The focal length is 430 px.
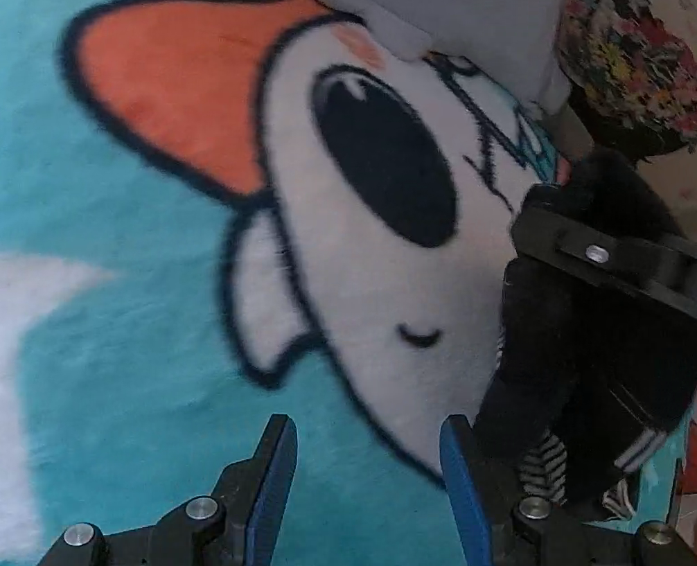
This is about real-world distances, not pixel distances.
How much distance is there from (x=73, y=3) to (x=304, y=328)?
0.161 m

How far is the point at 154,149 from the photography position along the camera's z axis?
0.419 ft

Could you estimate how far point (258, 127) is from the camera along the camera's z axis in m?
0.158

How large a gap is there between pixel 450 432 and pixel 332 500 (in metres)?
0.062

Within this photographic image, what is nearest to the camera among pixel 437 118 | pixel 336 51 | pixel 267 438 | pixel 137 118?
pixel 267 438

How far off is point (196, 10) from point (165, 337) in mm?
140

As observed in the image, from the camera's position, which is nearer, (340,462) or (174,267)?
(174,267)

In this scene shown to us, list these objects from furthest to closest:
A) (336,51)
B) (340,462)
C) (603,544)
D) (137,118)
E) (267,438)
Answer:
(336,51) > (340,462) > (137,118) > (267,438) > (603,544)

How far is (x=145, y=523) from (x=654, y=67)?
37.8 centimetres

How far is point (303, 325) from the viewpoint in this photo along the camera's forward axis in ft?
0.495

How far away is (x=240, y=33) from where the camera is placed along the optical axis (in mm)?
164

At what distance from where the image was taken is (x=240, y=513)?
7.3 cm

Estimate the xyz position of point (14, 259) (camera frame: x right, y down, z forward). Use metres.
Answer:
(-0.096, -0.009, 0.094)

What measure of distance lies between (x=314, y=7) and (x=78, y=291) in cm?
19.1

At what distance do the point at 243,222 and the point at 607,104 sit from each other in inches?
11.78

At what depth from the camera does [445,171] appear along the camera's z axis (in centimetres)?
23.5

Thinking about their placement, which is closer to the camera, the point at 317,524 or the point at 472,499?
the point at 472,499

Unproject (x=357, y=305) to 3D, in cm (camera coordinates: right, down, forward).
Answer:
(0.4, 0.9, 16.8)

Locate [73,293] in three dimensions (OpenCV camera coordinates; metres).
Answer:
(-0.080, 0.002, 0.105)

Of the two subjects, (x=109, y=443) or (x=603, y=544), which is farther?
(x=109, y=443)

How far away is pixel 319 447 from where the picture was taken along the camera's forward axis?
0.143 meters

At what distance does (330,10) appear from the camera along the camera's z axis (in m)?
0.210

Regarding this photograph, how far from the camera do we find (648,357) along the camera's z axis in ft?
0.357
